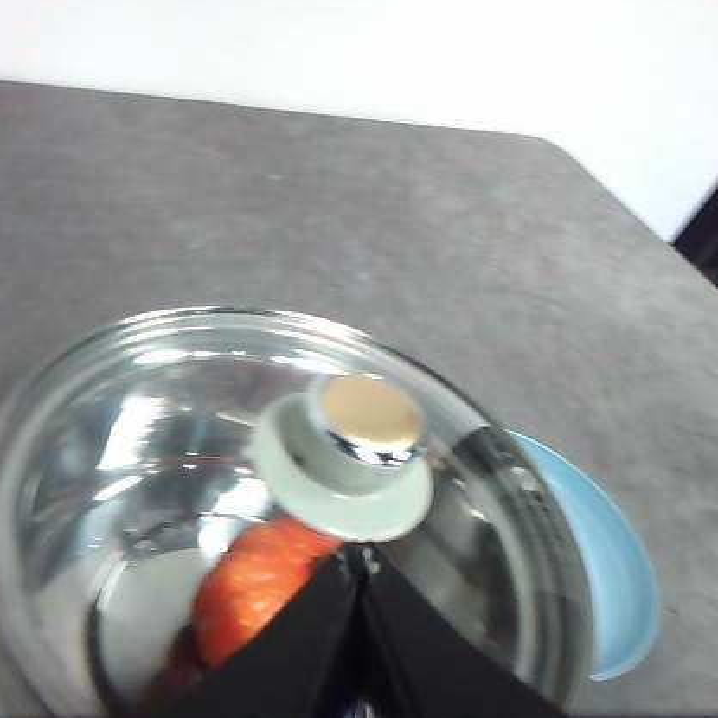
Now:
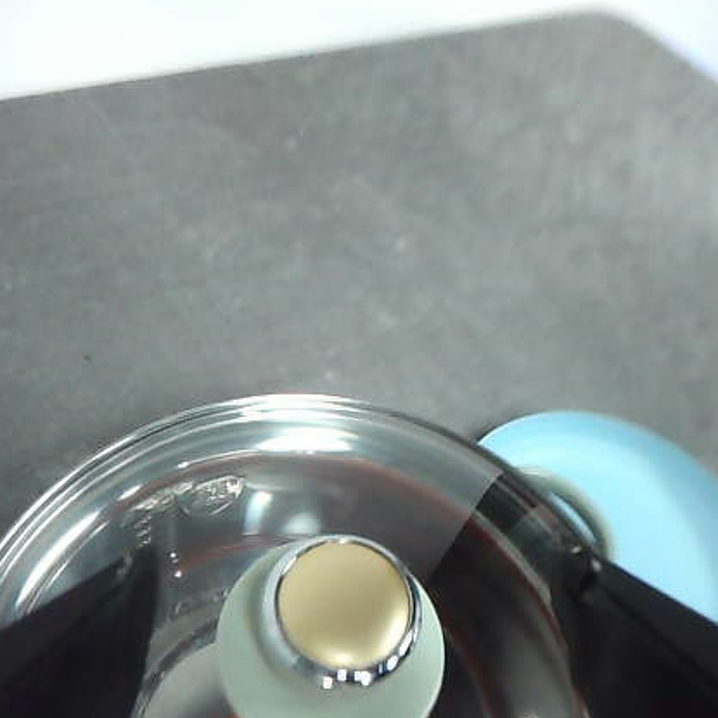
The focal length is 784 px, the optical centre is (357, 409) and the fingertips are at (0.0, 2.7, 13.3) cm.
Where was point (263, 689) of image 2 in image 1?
[293, 479]
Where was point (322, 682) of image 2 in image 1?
[345, 452]
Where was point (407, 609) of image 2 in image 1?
[414, 428]
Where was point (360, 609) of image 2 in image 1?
[380, 418]
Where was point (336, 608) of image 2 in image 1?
[363, 413]
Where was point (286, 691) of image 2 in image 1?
[309, 481]
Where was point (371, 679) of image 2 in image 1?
[380, 462]
